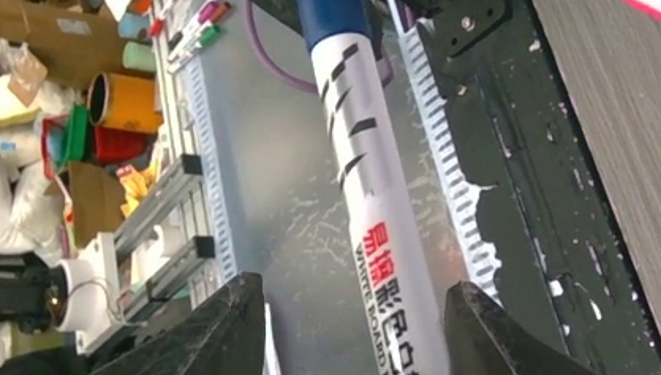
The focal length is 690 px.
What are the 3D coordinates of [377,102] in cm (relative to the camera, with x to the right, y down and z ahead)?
(0.7, -1.3, 10.5)

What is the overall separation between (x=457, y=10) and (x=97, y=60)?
9.033 feet

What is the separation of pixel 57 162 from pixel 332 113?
3.21 metres

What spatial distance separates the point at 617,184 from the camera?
1.453 feet

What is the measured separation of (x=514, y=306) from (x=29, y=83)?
2856mm

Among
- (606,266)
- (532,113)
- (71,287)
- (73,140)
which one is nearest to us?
(606,266)

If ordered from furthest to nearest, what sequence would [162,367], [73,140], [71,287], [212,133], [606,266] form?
[73,140], [71,287], [212,133], [606,266], [162,367]

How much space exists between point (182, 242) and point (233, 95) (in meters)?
0.22

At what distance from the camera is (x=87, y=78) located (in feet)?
10.03

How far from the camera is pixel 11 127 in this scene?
3.15 m

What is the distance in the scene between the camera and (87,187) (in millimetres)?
2972

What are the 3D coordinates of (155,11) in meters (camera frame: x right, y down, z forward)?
(-0.268, -0.271, 1.080)

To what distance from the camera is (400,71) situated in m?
0.62

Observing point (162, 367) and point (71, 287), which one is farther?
point (71, 287)

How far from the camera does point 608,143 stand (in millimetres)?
451

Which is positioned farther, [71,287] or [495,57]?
[71,287]

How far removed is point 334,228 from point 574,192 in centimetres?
27.0

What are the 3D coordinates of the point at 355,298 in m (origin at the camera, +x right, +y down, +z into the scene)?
(0.024, 0.105, 0.645)

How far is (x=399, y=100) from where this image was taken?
61.8cm

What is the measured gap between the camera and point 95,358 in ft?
3.65

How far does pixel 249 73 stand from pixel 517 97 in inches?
16.08

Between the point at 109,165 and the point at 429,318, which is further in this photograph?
the point at 109,165

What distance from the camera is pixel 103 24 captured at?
121.56 inches
